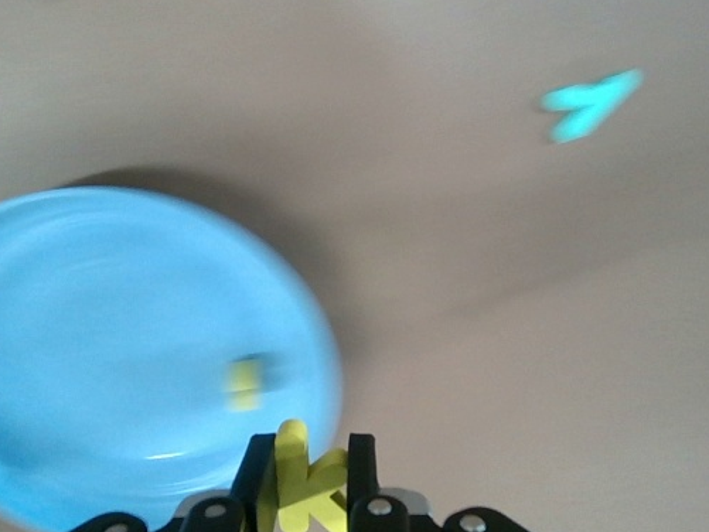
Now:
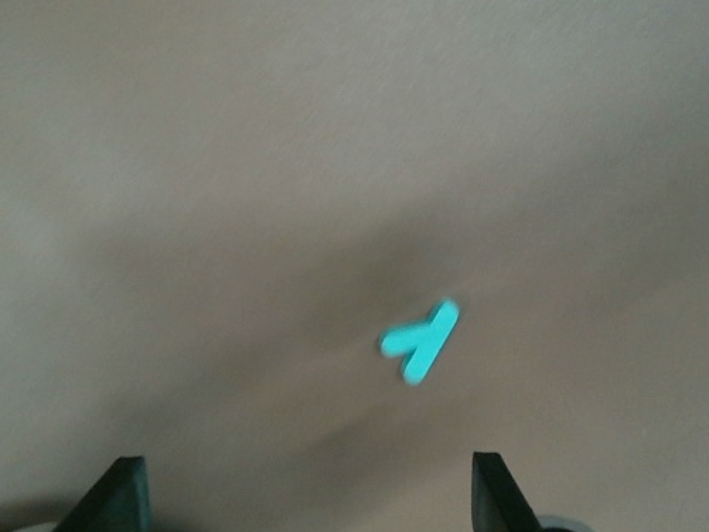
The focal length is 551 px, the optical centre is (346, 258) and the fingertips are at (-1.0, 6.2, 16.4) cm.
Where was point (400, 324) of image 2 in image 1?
[570, 86]
